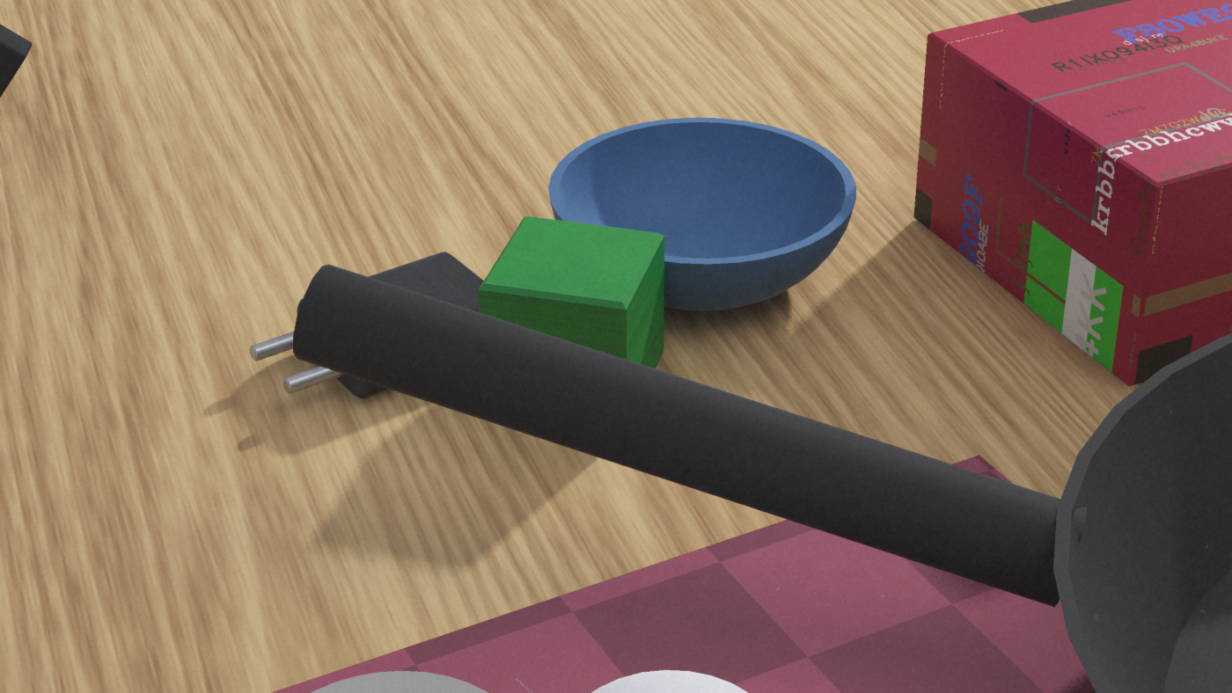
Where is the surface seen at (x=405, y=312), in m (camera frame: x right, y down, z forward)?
(-0.045, -0.007, 0.479)

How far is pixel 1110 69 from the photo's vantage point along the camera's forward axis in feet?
1.988

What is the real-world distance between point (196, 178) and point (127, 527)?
178mm

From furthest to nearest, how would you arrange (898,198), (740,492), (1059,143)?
(898,198) → (1059,143) → (740,492)

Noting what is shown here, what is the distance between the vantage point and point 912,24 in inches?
30.64

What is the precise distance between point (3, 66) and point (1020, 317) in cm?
27.8

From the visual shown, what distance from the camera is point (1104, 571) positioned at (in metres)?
0.466

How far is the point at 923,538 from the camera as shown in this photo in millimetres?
462

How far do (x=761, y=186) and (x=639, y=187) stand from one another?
1.41 inches

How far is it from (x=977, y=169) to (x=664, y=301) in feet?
0.322

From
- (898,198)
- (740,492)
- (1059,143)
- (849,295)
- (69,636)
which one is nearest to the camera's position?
(740,492)

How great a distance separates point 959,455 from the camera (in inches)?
21.95

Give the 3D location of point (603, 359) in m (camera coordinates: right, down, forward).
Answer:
(-0.003, 0.003, 0.477)

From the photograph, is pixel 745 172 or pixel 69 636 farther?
pixel 745 172

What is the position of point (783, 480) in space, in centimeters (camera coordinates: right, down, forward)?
(3.5, 2.8, 46.5)

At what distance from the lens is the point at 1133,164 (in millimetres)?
559

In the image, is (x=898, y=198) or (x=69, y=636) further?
(x=898, y=198)

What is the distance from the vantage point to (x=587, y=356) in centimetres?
47.7

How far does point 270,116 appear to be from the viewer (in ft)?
2.364

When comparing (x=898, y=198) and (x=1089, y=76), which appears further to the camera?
(x=898, y=198)

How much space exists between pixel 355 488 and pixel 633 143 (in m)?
0.155

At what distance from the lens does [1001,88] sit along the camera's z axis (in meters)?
0.601

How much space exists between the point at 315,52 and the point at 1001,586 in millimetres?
380
